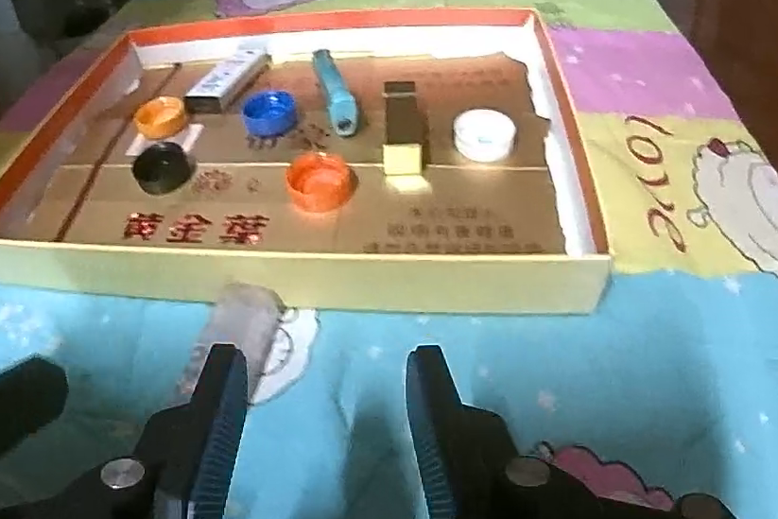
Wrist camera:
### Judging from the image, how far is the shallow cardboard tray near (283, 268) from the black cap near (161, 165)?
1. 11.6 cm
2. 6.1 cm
1

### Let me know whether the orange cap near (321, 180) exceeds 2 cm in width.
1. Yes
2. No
1

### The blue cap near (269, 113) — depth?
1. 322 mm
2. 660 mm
1

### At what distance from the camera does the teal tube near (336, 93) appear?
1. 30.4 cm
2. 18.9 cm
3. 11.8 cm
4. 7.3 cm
1

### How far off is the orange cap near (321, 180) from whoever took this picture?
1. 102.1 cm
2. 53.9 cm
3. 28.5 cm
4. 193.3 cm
3

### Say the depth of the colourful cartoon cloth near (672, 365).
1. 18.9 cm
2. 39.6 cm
1

